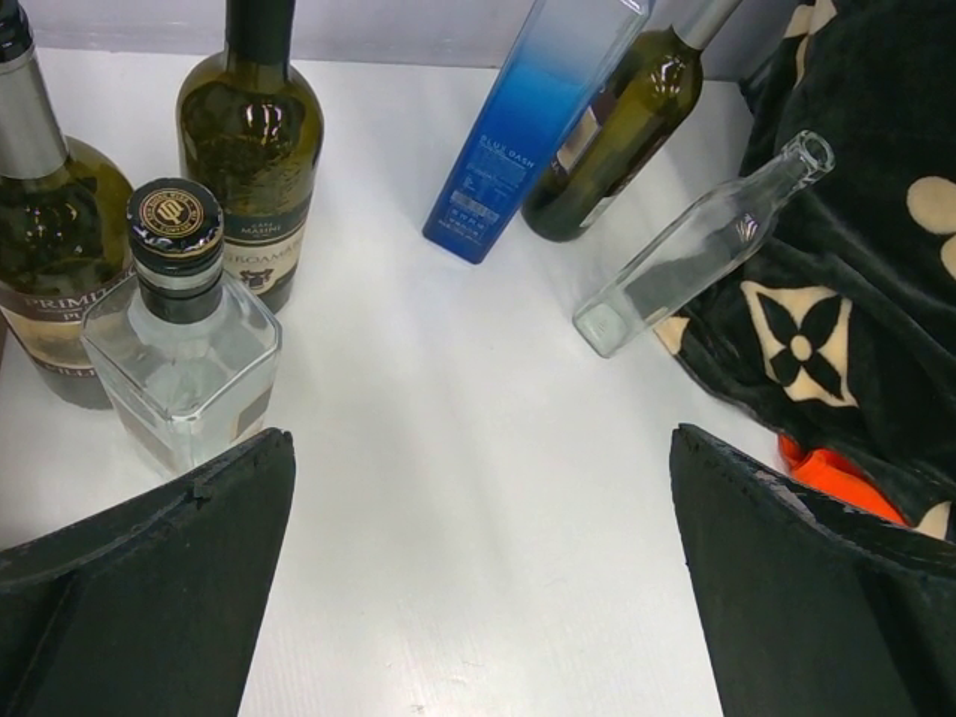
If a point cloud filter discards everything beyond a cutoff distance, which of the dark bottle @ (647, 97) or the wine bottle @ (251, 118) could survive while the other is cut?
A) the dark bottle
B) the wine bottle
B
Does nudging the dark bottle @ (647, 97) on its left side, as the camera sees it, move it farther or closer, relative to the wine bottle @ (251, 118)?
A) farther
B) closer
A
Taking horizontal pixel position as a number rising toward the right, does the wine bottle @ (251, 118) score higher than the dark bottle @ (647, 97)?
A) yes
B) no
B
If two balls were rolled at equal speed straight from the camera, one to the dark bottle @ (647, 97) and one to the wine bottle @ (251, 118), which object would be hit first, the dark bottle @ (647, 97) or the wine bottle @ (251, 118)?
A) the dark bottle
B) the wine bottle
B
